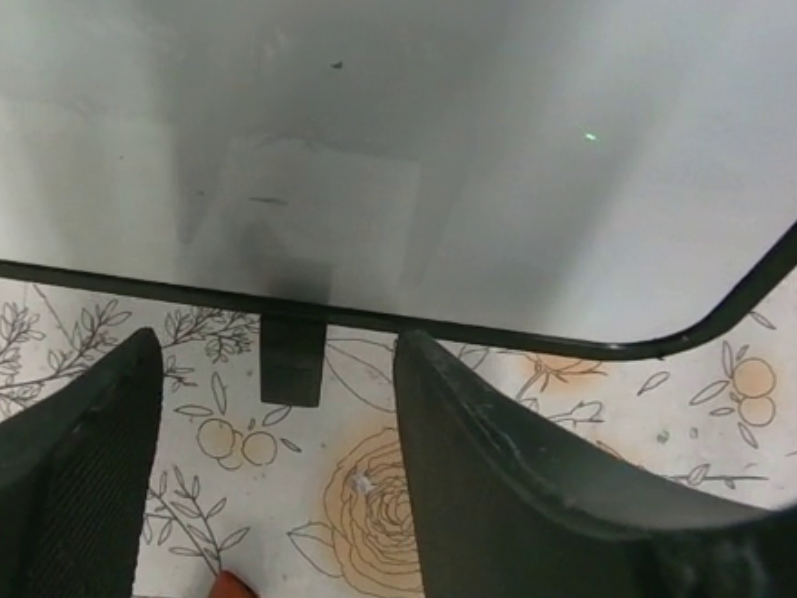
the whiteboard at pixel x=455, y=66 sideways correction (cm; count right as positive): 2.3
